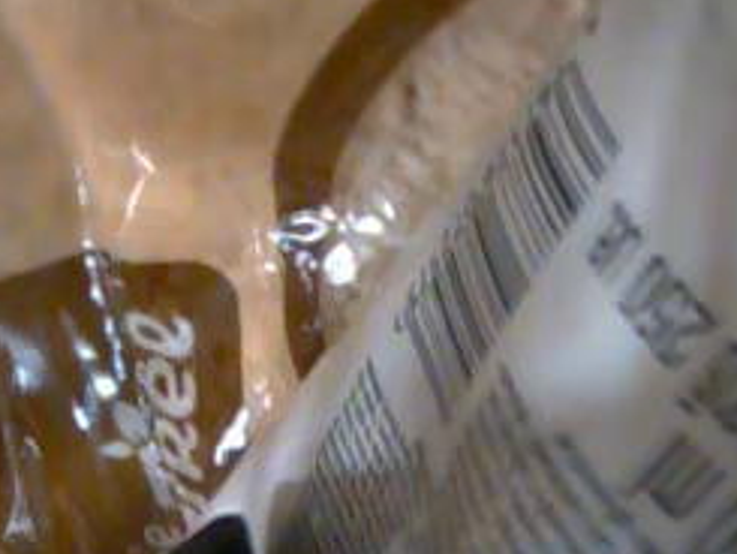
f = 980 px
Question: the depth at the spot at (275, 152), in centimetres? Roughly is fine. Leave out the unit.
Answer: 11

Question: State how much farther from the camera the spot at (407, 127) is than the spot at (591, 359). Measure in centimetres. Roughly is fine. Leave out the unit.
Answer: 4

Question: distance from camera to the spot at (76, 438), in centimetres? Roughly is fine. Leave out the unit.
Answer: 13

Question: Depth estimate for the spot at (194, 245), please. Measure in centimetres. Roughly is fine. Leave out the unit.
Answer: 12

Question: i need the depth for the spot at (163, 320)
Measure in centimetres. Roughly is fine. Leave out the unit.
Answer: 12

